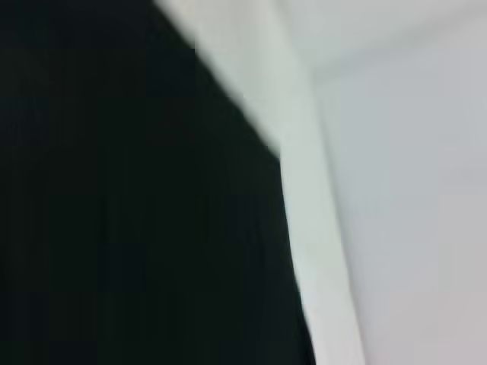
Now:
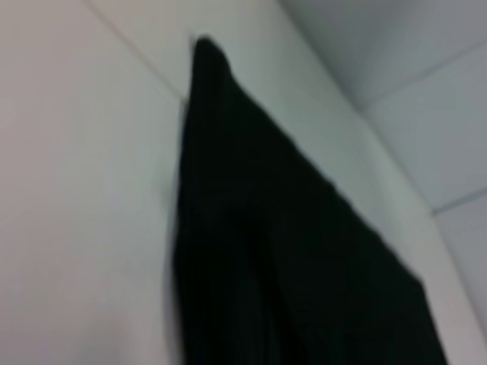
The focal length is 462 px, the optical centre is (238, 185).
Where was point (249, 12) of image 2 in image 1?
out of view
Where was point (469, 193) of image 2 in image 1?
[350, 40]
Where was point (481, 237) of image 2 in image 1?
[355, 84]
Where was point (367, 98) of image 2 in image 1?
out of view
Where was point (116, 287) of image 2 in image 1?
out of view
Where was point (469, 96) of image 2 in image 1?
out of view
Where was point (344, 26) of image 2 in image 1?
out of view
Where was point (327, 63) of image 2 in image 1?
out of view
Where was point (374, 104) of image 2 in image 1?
out of view
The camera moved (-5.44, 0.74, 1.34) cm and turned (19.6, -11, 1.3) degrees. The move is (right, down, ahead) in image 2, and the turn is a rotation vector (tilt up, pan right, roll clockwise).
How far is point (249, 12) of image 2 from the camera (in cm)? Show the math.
In image 1: out of view, so can't triangulate
Depth by eye ≈ 66.5 cm
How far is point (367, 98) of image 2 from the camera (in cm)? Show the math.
In image 1: out of view, so can't triangulate
Depth by eye ≈ 96.5 cm
